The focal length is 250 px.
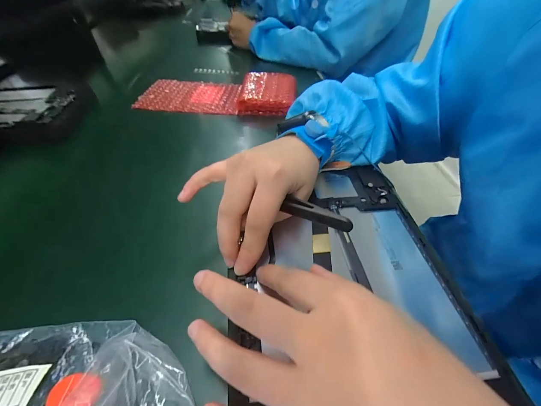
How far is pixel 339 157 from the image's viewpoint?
0.860ft

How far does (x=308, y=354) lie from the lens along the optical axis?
109mm

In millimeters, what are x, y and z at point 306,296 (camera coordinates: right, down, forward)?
(18, 47, 126)

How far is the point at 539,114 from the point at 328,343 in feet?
0.65

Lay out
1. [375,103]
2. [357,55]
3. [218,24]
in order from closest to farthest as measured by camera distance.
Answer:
[375,103]
[357,55]
[218,24]

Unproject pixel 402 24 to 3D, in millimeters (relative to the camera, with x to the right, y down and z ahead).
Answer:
(300, -404, 566)

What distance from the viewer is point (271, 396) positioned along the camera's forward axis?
0.10 metres

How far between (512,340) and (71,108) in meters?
0.60

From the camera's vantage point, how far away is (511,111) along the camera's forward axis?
174 mm

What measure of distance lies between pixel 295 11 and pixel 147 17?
63.7 cm

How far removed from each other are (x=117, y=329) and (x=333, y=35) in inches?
22.93

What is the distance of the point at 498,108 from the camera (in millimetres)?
180

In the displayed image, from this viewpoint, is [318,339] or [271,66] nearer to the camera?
[318,339]

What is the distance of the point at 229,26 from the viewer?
62.8cm

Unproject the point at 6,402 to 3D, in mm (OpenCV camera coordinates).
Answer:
(-143, 109, 136)

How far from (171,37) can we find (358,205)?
1.17 m

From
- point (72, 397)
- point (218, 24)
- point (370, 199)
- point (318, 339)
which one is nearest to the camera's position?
point (318, 339)

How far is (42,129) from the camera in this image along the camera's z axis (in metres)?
0.34

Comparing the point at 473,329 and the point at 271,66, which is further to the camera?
the point at 271,66

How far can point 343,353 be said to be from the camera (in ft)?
0.35

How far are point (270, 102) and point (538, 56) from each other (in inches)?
11.91

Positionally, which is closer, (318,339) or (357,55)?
(318,339)

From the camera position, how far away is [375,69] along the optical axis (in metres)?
0.62
